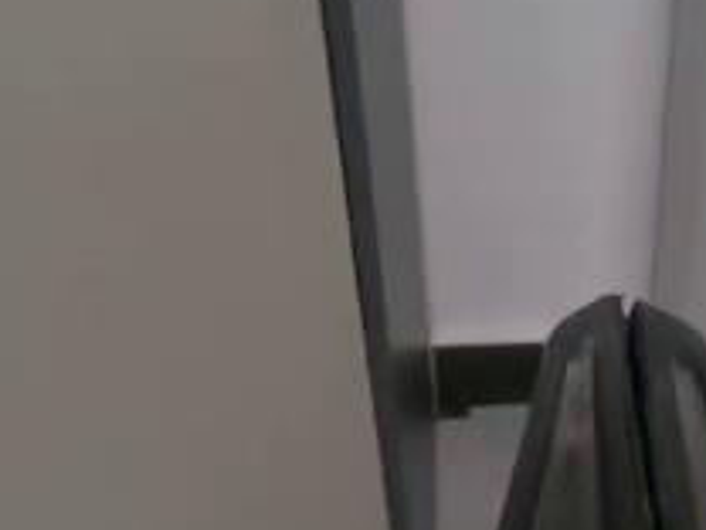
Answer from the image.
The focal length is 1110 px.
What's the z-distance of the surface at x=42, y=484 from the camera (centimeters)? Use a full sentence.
The surface at x=42, y=484 sits 47.0 cm from the camera.
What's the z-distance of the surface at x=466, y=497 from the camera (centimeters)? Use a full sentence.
The surface at x=466, y=497 sits 68.2 cm from the camera.
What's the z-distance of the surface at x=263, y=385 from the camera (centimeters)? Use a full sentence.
The surface at x=263, y=385 sits 42.9 cm from the camera.
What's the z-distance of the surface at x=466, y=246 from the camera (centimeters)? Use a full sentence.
The surface at x=466, y=246 sits 65.9 cm from the camera.
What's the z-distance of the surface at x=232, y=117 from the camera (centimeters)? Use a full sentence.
The surface at x=232, y=117 sits 36.2 cm from the camera.
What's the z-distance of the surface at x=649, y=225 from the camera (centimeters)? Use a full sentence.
The surface at x=649, y=225 sits 63.8 cm from the camera.
